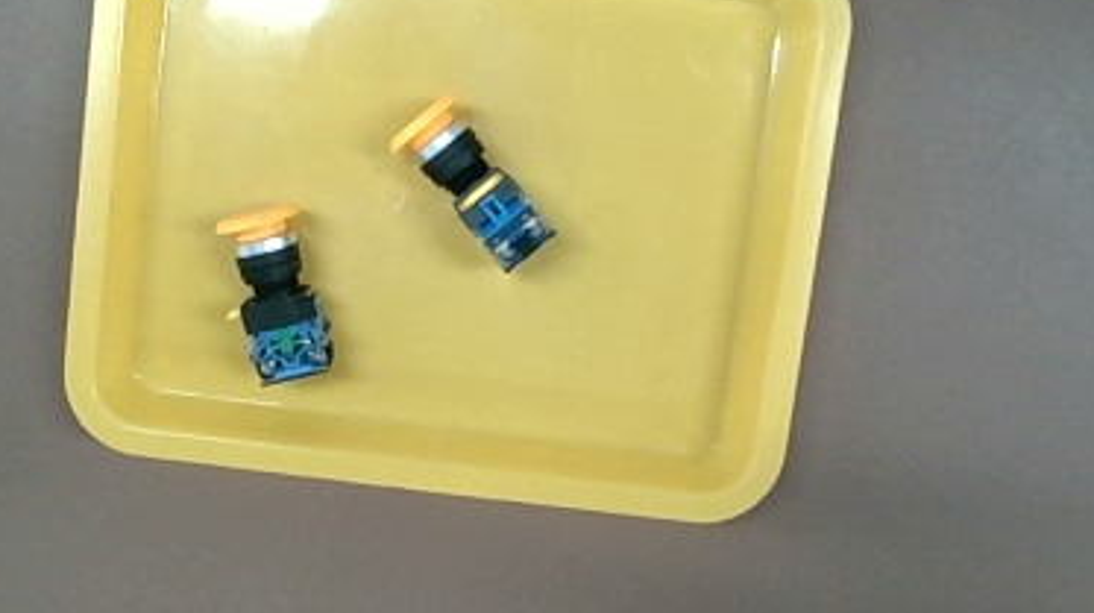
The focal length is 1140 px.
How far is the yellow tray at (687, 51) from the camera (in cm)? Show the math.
Real size: about 33.9 cm
Opposite edges: (83, 151), (819, 241)
Size in pixels = sqrt((819 - 83)^2 + (241 - 151)^2) = 741 px
Distance = focal length * real size / size in pixels = 1140 * 33.9 / 741 = 52.2 cm
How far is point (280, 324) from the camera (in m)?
0.515
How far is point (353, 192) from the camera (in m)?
0.538
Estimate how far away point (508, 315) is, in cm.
54.5
